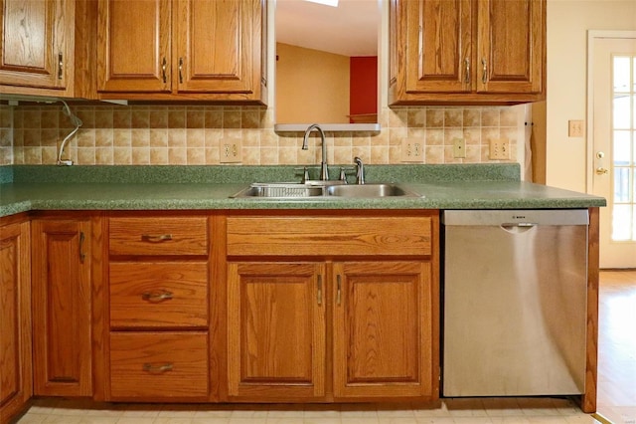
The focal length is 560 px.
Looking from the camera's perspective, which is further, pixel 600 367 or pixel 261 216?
pixel 600 367

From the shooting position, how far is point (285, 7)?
16.0ft

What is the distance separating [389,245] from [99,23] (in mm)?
1466

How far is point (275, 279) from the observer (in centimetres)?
197

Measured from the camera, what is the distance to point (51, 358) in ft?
6.49

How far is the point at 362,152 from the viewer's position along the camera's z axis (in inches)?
104

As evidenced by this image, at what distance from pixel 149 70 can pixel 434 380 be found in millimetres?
1645

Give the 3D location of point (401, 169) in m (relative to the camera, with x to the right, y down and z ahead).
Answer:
(0.39, -0.20, 2.62)

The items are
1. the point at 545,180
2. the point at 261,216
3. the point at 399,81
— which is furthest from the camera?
the point at 545,180

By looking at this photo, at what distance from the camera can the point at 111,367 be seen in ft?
6.50

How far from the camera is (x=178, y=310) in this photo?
197 centimetres

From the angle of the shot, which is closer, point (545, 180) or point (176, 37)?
point (176, 37)

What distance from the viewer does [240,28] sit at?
228 cm

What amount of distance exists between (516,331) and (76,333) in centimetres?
156

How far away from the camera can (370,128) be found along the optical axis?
263cm

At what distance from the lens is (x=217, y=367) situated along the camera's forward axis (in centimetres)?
199

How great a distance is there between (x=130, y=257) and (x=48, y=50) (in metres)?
0.91

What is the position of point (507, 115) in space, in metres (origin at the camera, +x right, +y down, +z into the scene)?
(0.90, -0.46, 2.66)

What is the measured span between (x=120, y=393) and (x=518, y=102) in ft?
6.73

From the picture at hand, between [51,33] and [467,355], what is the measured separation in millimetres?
2002

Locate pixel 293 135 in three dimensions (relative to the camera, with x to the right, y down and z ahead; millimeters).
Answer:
(-115, -360, 2643)

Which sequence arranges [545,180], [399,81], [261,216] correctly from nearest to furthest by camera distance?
1. [261,216]
2. [399,81]
3. [545,180]

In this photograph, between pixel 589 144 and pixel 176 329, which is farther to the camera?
pixel 589 144
